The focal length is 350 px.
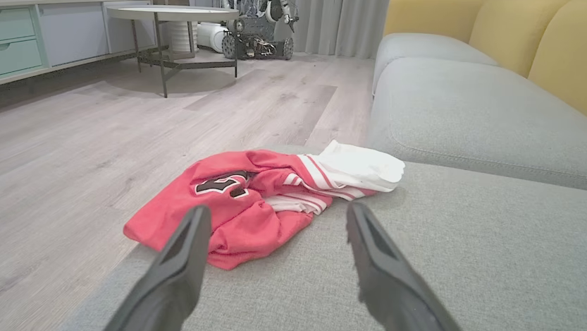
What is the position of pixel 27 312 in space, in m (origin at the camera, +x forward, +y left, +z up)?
(0.651, 0.549, -0.302)

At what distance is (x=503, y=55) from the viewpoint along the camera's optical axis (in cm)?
180.8

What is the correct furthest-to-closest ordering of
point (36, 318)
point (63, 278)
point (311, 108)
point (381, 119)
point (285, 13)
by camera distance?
point (285, 13) > point (311, 108) > point (381, 119) > point (63, 278) > point (36, 318)

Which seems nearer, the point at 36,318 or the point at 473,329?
the point at 473,329

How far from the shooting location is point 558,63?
1.285m

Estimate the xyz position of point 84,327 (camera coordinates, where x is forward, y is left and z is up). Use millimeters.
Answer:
(263, 171, -132)

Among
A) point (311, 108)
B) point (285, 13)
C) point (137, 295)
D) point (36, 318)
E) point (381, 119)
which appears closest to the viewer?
point (137, 295)

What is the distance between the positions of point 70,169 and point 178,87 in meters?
1.175

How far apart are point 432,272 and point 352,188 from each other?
13.2cm

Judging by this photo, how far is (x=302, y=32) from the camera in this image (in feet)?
12.528

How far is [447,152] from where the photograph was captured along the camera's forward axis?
682mm

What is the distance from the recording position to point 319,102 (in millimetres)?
2154

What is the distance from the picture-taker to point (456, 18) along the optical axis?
2.634 metres

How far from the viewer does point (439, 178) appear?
0.489 m

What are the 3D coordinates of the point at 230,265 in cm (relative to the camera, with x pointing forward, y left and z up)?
(30.5, 5.7, -9.0)

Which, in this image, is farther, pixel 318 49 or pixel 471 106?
pixel 318 49

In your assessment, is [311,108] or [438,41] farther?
[438,41]

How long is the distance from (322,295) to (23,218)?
1.019m

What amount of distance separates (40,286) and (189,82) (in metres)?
1.849

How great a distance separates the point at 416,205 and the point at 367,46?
364.7 cm

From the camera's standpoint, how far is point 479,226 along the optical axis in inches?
14.77

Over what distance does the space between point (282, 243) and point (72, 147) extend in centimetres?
136.4

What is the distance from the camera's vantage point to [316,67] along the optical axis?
10.381 feet
